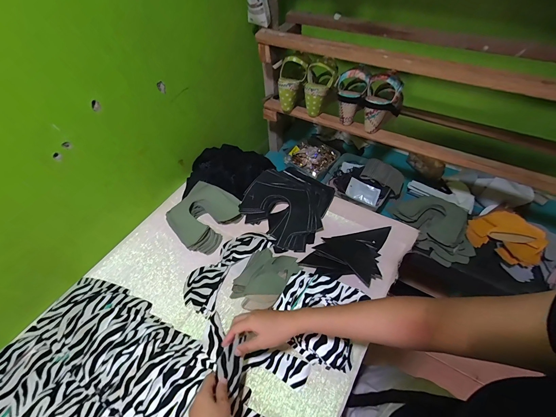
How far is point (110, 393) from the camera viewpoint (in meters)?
0.473

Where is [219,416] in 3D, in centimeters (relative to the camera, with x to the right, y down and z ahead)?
(-7.9, 27.9, 36.4)

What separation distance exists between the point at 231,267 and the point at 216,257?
0.050 m

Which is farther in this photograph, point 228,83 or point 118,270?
point 228,83

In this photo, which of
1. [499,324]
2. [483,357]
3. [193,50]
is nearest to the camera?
[499,324]

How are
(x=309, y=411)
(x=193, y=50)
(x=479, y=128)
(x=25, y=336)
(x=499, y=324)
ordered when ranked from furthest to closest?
(x=479, y=128), (x=193, y=50), (x=25, y=336), (x=309, y=411), (x=499, y=324)

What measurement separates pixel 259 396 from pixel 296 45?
0.778 m

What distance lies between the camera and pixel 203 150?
817 millimetres

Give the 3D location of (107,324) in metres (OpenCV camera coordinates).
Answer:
(-0.340, 0.233, 0.543)

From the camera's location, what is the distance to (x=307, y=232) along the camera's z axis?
2.185 ft

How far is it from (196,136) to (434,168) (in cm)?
79.9

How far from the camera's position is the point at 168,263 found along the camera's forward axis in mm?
644

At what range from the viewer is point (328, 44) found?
646 millimetres

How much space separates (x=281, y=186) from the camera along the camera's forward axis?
0.740 m

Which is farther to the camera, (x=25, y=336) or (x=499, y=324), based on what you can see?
(x=25, y=336)

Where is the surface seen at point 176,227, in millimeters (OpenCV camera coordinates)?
(-253, 47, 679)

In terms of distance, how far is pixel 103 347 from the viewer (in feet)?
1.699

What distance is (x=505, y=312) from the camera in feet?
0.890

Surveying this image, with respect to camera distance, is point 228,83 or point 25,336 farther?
point 228,83

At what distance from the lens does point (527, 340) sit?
251 mm

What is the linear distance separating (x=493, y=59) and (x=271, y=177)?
0.588m

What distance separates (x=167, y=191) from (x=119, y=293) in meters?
0.287

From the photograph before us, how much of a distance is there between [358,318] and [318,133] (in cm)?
90.5
